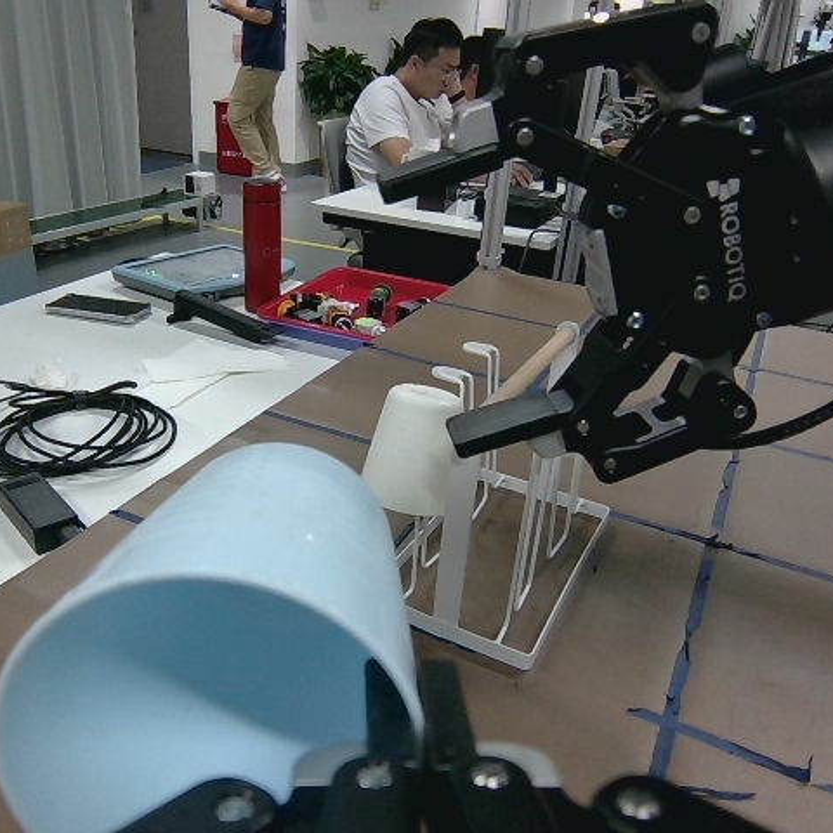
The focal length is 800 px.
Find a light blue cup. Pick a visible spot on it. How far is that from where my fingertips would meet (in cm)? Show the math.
Where the fingertips would meet: pixel (422, 708), depth ≈ 16.0 cm
Light blue cup: pixel (203, 658), depth ≈ 19.4 cm
Ahead = object depth - fingertip depth = 19.4 - 16.0 = 3.4 cm
Right of the fingertips ≈ -5.0 cm
Down from the fingertips ≈ 0.0 cm
Distance = √(ahead² + right² + down²) = √(3.4² + (-5.0)² + 0.0²) = 6.0 cm
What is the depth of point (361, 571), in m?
0.159
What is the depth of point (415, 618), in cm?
59.4
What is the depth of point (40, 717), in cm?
15.9
